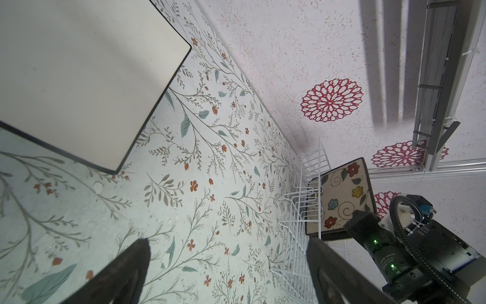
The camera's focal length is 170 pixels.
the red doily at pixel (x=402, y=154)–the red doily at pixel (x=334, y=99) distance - 15.8 inches.
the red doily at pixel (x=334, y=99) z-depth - 21.0 inches.
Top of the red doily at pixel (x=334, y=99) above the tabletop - 9.0 inches.
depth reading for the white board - 6.7 inches.
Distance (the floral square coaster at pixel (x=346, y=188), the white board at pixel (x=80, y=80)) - 25.4 inches.
